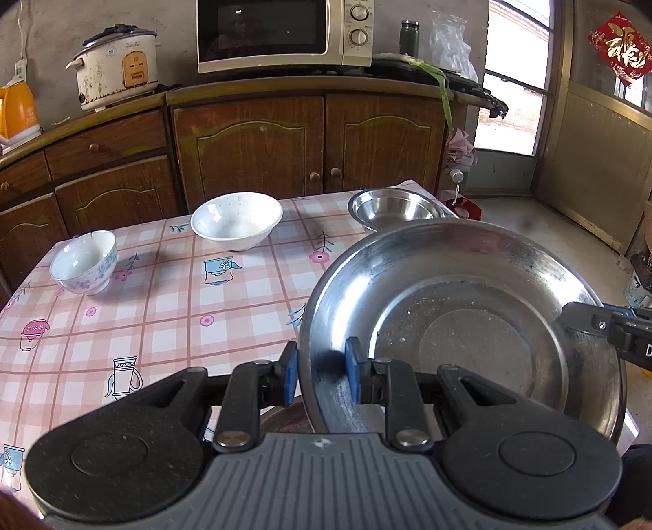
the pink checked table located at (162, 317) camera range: 0.369 meters
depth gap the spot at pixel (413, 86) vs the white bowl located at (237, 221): 0.142 meters
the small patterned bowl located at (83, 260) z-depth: 0.398 meters
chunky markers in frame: no
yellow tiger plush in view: no
